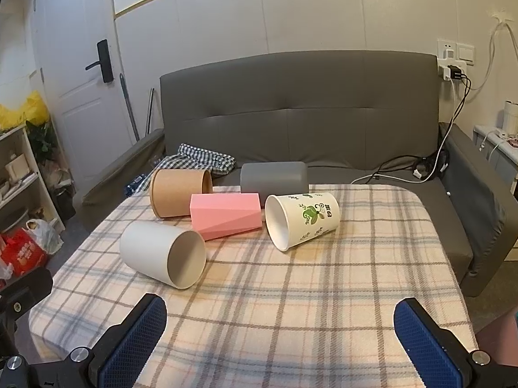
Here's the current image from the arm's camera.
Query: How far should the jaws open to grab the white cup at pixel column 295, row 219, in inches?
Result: 2.3
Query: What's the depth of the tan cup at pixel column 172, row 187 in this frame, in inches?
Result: 15.9
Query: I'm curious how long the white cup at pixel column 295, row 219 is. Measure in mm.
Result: 100
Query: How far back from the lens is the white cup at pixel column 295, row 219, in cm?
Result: 31.9
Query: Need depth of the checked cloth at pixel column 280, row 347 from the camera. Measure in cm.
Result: 23.7
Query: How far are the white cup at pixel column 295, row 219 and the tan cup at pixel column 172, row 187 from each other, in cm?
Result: 21.1
